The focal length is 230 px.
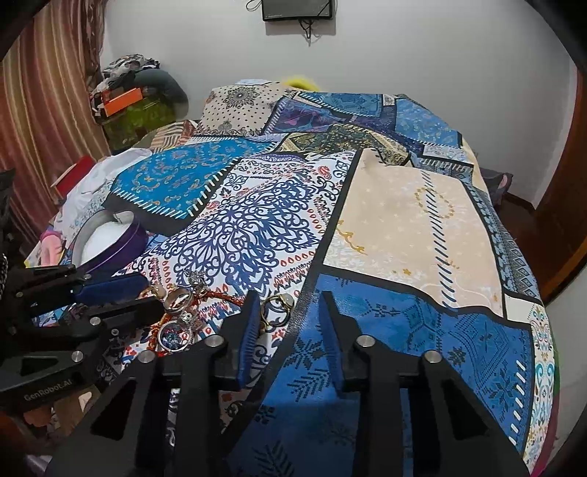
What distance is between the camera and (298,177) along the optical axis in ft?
0.669

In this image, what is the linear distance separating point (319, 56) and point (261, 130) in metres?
0.985

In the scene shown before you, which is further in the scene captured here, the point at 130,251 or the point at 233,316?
the point at 130,251

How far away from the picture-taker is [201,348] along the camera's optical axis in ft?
0.233

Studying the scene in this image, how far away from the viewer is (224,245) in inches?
6.20

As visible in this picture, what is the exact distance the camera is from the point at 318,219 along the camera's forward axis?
182mm

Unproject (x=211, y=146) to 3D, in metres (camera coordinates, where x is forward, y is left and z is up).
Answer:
(0.387, 0.142, 0.181)

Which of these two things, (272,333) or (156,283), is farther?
(156,283)

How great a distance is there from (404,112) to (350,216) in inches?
22.99

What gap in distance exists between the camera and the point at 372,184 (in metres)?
0.221

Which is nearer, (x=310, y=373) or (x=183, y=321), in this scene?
(x=310, y=373)

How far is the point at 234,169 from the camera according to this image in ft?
0.952

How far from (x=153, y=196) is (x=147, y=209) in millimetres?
26

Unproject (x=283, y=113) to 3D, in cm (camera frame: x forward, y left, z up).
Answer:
(55.0, 0.8, 35.2)

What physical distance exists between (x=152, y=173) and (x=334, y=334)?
358 millimetres

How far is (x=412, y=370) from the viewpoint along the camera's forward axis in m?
0.061

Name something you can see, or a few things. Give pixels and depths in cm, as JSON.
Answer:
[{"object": "pale stone", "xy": [279, 308], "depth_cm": 12.6}]

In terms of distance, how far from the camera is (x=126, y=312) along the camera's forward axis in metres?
0.104
